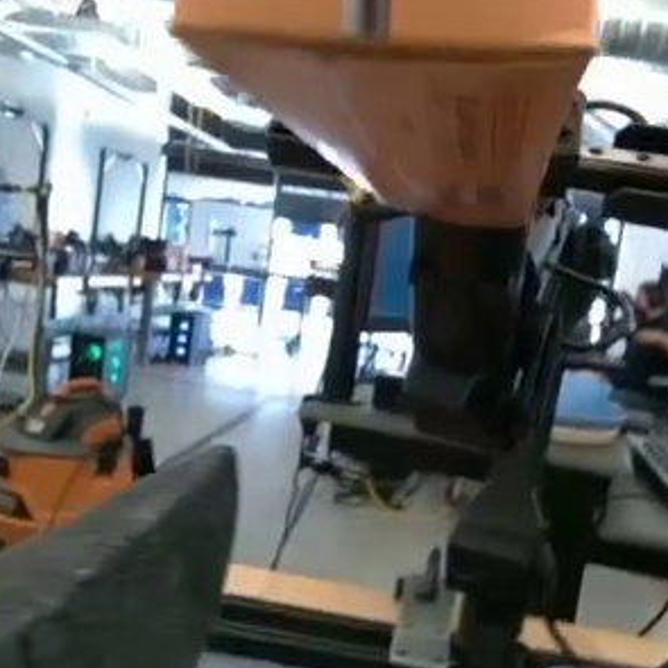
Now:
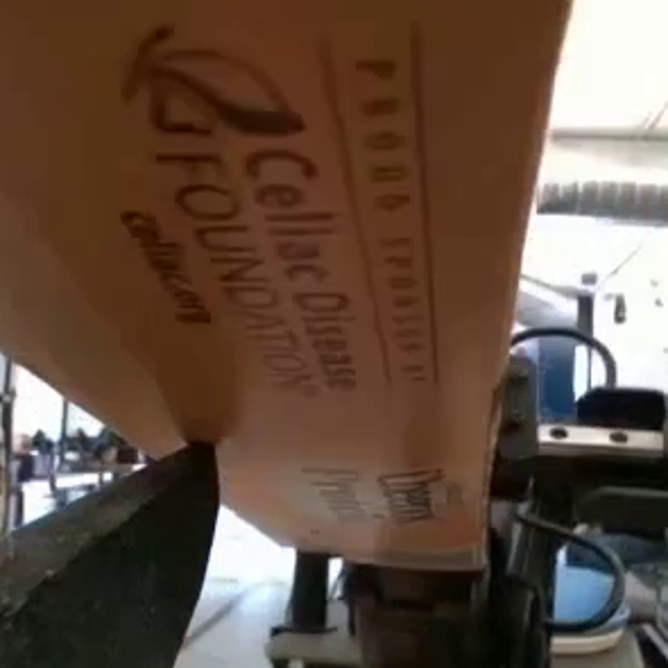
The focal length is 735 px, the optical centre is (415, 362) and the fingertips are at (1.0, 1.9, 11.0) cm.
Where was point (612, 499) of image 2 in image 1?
[630, 196]
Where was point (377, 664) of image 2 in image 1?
[422, 345]
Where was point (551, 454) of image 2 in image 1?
[588, 167]
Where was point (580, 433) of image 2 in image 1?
[613, 153]
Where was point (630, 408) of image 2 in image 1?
[657, 140]
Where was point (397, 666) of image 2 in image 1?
[441, 343]
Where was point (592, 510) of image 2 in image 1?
[613, 205]
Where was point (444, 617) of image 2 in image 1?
[485, 301]
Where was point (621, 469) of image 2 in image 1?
[637, 190]
